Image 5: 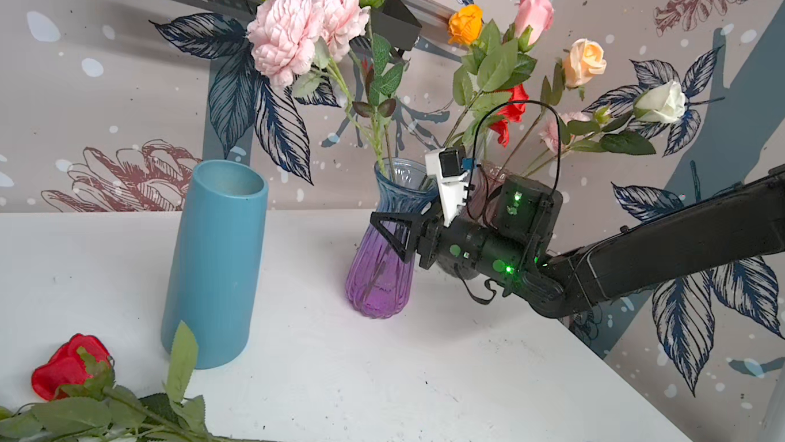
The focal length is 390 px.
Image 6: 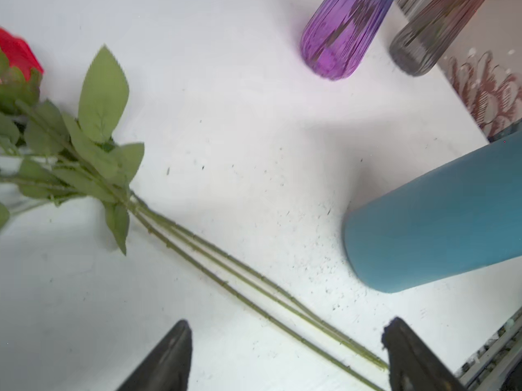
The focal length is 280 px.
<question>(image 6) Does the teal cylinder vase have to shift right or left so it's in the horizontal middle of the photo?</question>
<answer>Left</answer>
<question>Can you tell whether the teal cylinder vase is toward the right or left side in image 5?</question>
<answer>Left</answer>
